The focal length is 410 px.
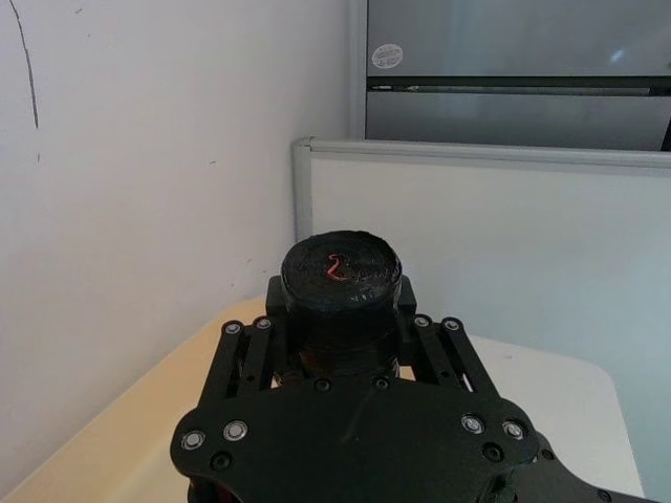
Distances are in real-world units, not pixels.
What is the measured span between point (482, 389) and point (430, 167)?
1.785ft

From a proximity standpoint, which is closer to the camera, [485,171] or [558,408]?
[558,408]

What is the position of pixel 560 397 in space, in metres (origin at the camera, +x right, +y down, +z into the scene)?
(0.266, 0.170, 0.481)

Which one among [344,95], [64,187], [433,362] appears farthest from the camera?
[344,95]

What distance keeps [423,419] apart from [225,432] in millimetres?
49

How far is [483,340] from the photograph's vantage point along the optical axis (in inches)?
22.97

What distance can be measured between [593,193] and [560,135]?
0.434 metres

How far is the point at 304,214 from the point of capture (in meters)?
0.731

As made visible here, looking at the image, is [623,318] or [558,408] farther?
[623,318]

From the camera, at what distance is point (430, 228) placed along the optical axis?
0.675m

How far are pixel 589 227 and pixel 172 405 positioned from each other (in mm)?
613

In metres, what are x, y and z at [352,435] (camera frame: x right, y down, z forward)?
(0.004, 0.044, 0.099)

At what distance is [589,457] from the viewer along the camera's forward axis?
401mm

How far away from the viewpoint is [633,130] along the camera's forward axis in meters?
0.907

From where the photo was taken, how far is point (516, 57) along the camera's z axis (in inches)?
36.06

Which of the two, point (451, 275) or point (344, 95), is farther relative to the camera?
point (344, 95)

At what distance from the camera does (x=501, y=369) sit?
0.525 m

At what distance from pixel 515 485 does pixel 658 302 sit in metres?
0.689

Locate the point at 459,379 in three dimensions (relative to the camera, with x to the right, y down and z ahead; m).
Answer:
(0.042, 0.043, 0.139)

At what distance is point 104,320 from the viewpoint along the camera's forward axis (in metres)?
0.407

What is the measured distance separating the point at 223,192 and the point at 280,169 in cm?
14.7

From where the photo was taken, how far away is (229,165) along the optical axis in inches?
21.03

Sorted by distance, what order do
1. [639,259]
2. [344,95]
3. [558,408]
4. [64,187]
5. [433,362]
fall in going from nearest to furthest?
[433,362] → [64,187] → [558,408] → [639,259] → [344,95]
